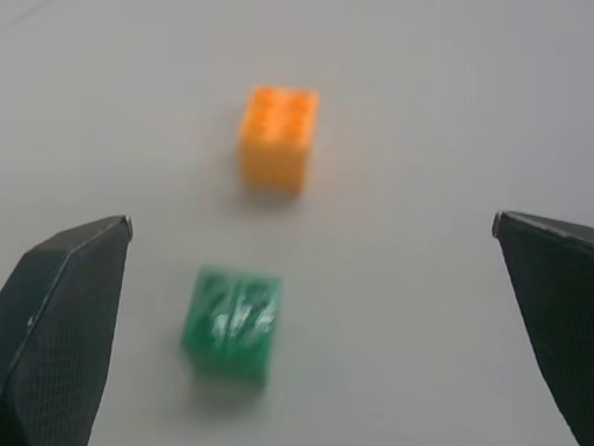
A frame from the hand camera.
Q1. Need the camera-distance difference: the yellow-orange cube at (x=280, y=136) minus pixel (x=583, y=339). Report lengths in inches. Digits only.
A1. 5.8

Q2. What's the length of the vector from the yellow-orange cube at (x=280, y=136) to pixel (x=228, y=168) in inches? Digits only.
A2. 1.4

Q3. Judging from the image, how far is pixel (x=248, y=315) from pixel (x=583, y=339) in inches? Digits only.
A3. 4.8

